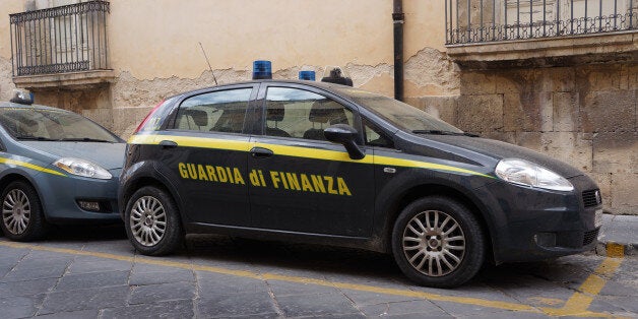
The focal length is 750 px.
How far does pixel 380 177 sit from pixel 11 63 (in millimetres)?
10803

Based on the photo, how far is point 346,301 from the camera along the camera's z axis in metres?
5.02

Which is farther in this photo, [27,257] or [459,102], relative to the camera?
[459,102]

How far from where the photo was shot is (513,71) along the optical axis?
927 cm

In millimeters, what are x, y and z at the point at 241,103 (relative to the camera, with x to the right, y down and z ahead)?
(-658, -477, 6387)

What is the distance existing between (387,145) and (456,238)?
2.85ft

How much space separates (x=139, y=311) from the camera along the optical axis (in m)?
4.78

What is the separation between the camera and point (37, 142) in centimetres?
795

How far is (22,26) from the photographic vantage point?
13.6m

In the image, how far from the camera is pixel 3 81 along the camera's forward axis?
14.3m

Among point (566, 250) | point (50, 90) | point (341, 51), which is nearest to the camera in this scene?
point (566, 250)

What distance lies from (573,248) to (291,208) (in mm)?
2112

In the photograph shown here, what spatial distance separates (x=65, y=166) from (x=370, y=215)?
347 cm

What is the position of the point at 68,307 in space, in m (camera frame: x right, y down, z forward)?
(-1.63, 0.96, 4.90)

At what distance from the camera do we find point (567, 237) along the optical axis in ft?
17.2

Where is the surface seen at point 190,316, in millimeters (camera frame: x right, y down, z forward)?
(-790, 965, 4637)

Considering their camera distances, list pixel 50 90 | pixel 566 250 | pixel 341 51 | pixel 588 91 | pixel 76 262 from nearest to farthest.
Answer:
pixel 566 250, pixel 76 262, pixel 588 91, pixel 341 51, pixel 50 90

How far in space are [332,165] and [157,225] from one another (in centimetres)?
185

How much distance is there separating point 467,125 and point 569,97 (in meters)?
1.30

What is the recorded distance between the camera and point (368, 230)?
564cm

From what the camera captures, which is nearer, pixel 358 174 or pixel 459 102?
pixel 358 174

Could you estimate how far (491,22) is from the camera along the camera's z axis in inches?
365
